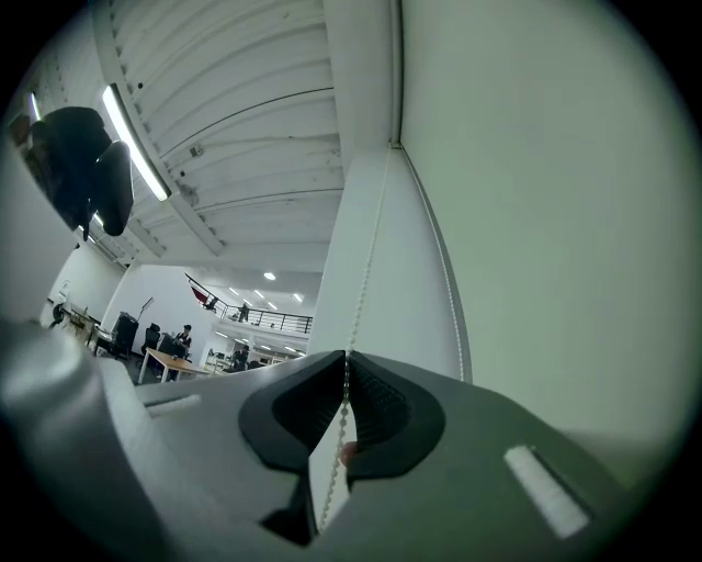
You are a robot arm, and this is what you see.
Q1. Give the depth of the point at (201, 234) relative to the camera.
(1) 0.51 m
(2) 1.04 m
(3) 1.50 m
(4) 0.73 m
A1. 3

Q2. Estimate how far from the lens the point at (316, 167) is.
(1) 1.92 m
(2) 0.30 m
(3) 0.55 m
(4) 1.03 m
A2. 4

Q3. Compared with the point at (313, 199), is the point at (283, 139) farther from the camera?
(1) Yes
(2) No
A3. 2

Q4. Depth check: is the point at (229, 171) in front of the point at (238, 231) from the camera's point of view?
(1) No
(2) Yes
A4. 2

Q5. Report the depth value at the point at (285, 216).
(1) 1.42 m
(2) 7.48 m
(3) 2.47 m
(4) 4.30 m
A5. 1

Q6. How far is the point at (285, 216) located from the point at (313, 199)?
(1) 0.35 m
(2) 1.65 m
(3) 0.59 m
(4) 0.98 m
A6. 1

Q7. What is the direct line distance between the point at (316, 167) and the point at (229, 171)?
(1) 0.38 m
(2) 0.75 m
A7. 2

